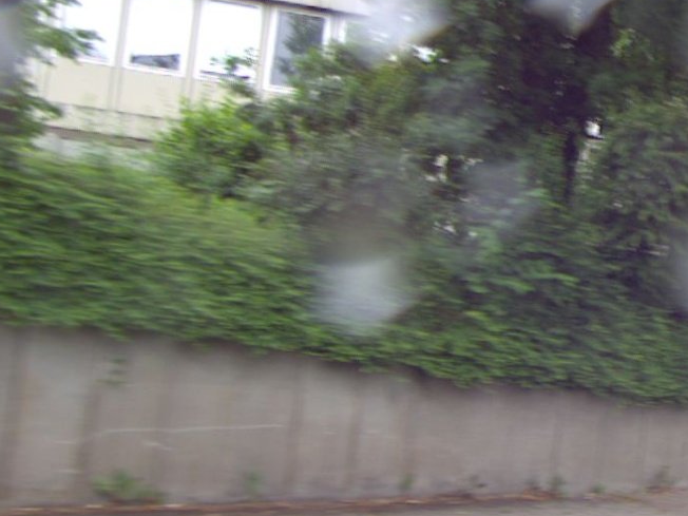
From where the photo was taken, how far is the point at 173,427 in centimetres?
808

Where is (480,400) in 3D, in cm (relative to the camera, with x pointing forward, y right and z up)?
(896, 119, -118)

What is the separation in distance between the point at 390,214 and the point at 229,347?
180cm

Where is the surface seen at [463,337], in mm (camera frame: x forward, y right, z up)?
(8874, 1021, -647)

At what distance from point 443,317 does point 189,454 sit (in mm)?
2443

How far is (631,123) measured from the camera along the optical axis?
9.93 metres

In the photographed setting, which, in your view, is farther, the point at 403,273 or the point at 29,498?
the point at 403,273

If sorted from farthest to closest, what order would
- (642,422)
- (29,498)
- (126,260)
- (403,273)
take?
(642,422)
(403,273)
(126,260)
(29,498)

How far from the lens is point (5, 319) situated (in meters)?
7.74

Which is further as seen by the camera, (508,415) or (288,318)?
(508,415)

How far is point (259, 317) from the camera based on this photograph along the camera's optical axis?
8.32 metres

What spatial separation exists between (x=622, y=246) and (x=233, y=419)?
4454 millimetres

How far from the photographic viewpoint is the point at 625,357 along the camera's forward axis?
976cm

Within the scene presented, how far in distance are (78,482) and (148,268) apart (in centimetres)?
158

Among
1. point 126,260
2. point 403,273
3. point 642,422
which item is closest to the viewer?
point 126,260

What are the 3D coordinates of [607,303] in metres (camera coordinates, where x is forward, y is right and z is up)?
(10.01, 2.58, -0.41)

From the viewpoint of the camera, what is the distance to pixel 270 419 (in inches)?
328

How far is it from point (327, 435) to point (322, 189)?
6.46ft

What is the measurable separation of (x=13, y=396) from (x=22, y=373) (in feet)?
0.54

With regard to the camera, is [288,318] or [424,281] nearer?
[288,318]

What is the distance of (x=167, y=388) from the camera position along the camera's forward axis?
812 cm

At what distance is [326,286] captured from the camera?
8.63 meters

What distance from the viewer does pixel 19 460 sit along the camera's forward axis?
7.75m
